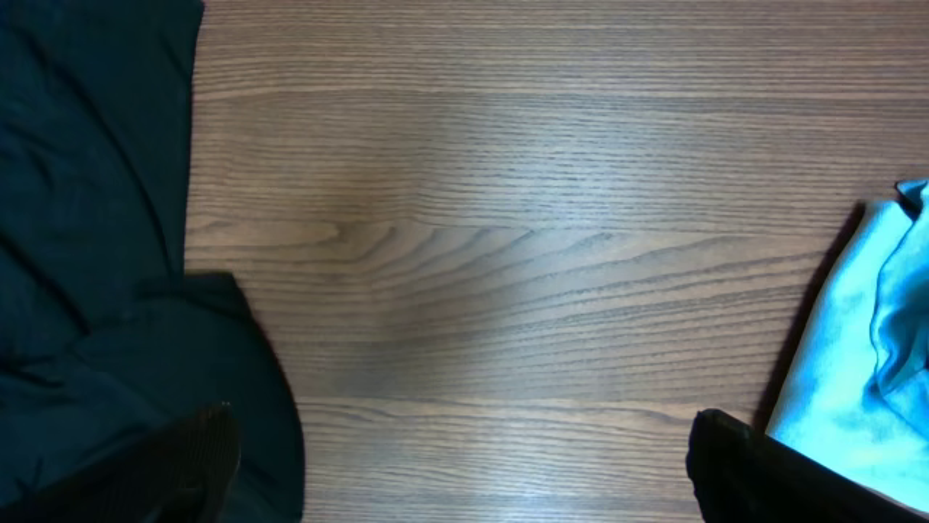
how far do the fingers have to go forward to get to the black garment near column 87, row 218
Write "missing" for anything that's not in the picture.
roughly 219 mm
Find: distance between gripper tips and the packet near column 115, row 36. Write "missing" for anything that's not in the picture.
missing
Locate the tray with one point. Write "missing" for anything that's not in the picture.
missing
